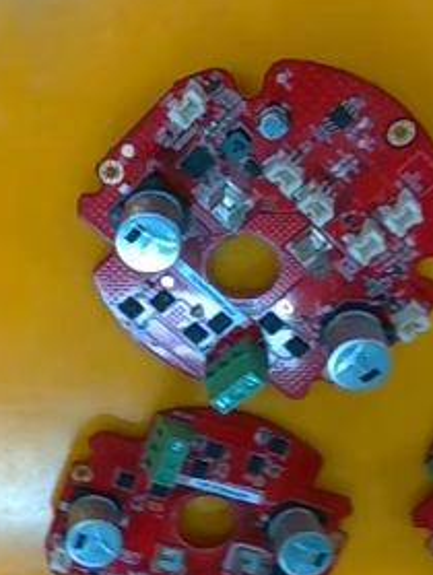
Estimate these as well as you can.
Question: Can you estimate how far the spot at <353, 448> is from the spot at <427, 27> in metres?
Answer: 0.120

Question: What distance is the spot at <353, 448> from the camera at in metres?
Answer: 0.250

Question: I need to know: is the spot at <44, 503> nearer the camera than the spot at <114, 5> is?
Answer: Nope.

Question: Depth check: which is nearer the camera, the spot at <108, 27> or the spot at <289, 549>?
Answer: spot at <108, 27>

